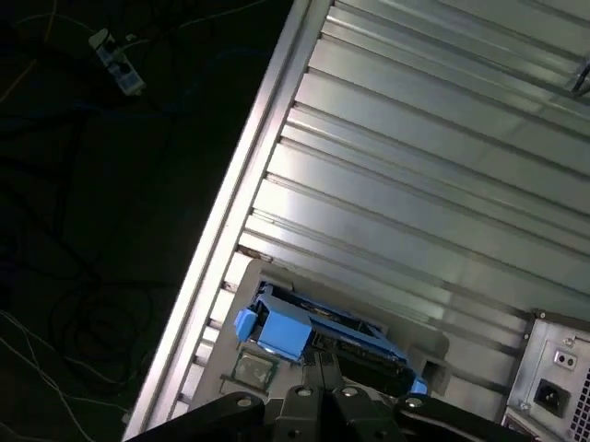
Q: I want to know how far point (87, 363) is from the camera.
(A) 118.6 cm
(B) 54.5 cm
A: (A) 118.6 cm
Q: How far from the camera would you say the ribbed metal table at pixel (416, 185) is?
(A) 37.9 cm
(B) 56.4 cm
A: (A) 37.9 cm
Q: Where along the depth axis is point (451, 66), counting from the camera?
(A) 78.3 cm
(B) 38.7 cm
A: (B) 38.7 cm
